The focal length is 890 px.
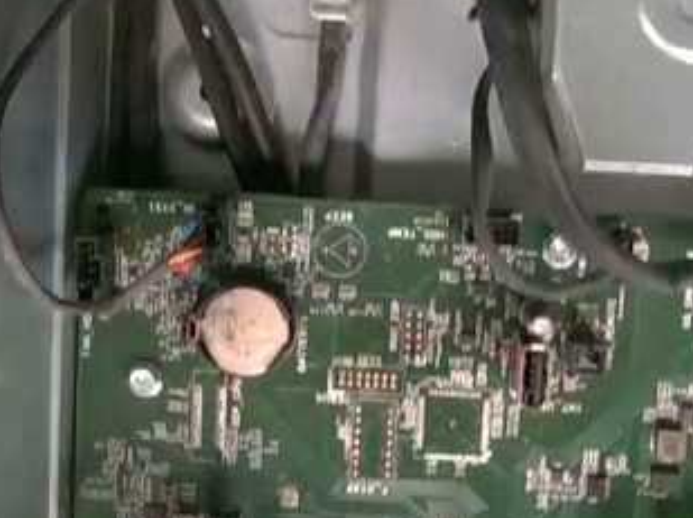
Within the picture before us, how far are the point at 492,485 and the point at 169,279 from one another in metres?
0.092

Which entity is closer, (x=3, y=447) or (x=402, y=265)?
(x=3, y=447)

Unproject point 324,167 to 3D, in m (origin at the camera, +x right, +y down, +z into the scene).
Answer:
(-0.005, -0.023, 0.223)

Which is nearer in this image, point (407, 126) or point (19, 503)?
point (19, 503)

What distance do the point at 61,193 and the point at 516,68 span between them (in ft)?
0.390

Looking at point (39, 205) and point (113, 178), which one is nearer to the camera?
point (39, 205)

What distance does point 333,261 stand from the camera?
8.30 inches

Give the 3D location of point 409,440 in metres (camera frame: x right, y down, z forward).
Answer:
(0.015, 0.043, 0.214)

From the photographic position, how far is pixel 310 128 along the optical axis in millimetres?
220

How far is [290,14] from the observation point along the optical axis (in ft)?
0.731

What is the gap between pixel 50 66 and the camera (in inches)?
7.71

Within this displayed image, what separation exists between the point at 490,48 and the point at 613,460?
4.72 inches

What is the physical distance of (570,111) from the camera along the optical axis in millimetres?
121

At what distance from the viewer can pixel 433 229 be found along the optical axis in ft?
0.684

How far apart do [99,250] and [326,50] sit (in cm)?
7.2

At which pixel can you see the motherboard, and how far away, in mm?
(373, 474), 215 mm

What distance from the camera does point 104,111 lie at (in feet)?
0.730

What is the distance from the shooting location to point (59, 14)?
180 mm
